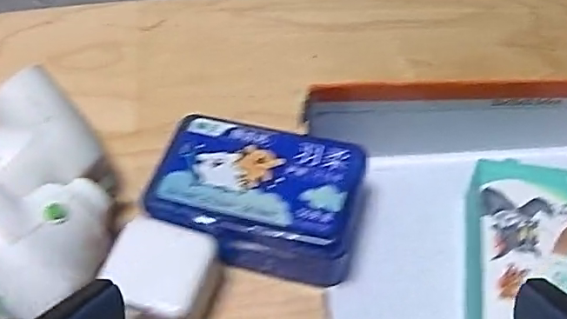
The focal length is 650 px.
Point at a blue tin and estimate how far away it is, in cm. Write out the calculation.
Position in the image: (258, 196)
Endpoints: (153, 173), (356, 220)
Size in the image = sqrt((356 - 153)^2 + (220 - 173)^2) = 208 px
True size ≈ 8.9 cm
Distance from the camera = focal length * true size / size in the image = 650 * 8.9 / 208 = 27.8 cm
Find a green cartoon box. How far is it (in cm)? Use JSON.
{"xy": [550, 257], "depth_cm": 25.3}
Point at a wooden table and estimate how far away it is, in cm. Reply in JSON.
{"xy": [186, 40], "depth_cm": 38.2}
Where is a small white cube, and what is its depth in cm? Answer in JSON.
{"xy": [159, 272], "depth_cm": 24.5}
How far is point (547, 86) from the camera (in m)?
0.303
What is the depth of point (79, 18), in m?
0.391
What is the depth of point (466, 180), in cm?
31.7
